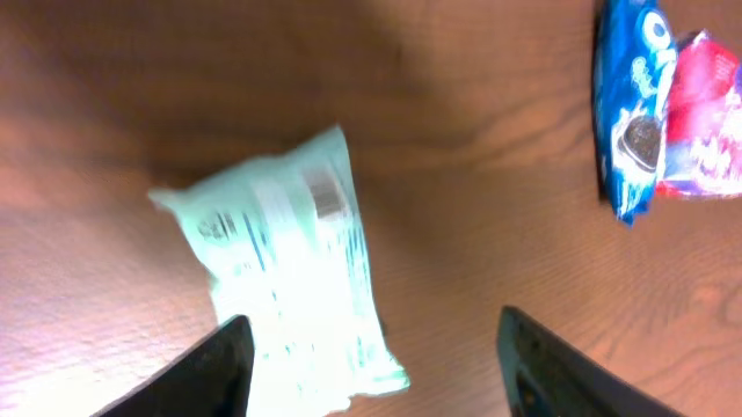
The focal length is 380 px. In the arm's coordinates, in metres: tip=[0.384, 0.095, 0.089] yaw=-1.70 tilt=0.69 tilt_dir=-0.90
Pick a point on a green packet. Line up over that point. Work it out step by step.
Green packet: pixel (320, 368)
Where the gripper would land: (266, 288)
Gap right in the image ≈ 0.030 m
Gap up in the image ≈ -0.044 m
Image right, in the arm's axes = (cos(yaw), sin(yaw)) = (cos(-1.70), sin(-1.70)) = (-0.129, -0.992)
Image up, in the arm's axes = (-sin(yaw), cos(yaw)) = (0.992, -0.129)
Move = gap right × image right + gap up × image up = 0.030 × (-0.129, -0.992) + (-0.044) × (0.992, -0.129) = (-0.048, -0.024) m
Target = tip + move = (0.384, 0.095) + (-0.048, -0.024) = (0.336, 0.071) m
Length of the move = √((-0.048)² + (-0.024)²) = 0.054 m
Lined up before moving (within 0.02 m)? 0.054 ≥ 0.02, so no
